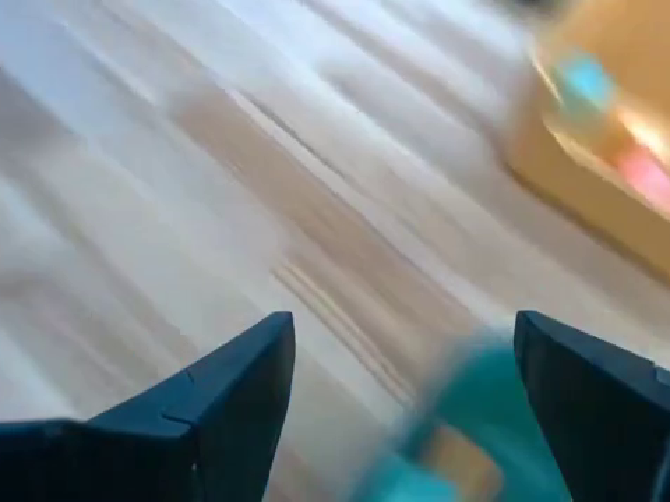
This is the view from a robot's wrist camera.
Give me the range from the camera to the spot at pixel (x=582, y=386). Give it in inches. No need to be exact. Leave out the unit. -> 3
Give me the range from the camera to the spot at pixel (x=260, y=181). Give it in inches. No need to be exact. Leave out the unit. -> 10
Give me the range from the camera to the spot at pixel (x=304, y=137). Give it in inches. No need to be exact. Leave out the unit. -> 11
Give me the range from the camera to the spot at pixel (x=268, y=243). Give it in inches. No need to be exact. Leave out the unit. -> 10
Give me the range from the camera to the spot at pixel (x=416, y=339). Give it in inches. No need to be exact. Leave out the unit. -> 9
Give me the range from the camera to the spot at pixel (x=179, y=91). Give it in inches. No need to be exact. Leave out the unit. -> 11
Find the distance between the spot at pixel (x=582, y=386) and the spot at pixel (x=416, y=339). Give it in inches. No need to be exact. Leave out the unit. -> 6
